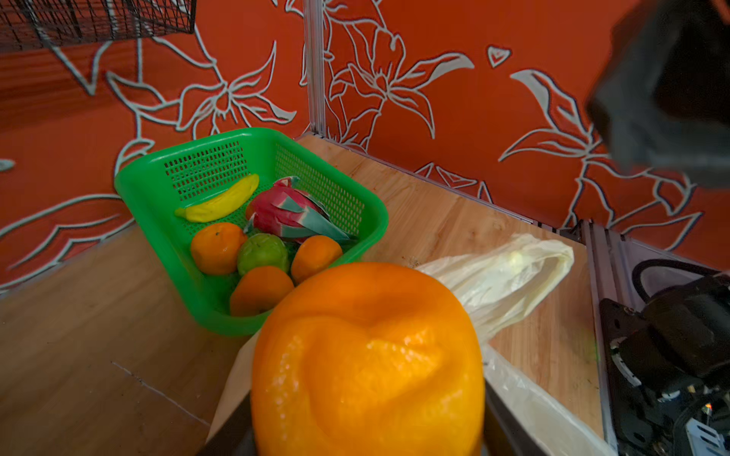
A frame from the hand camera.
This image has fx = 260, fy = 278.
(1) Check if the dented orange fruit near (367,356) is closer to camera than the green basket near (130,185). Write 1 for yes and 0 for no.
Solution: 1
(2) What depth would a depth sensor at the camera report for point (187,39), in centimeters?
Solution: ~43.3 centimetres.
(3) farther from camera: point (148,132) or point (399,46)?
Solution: Point (399,46).
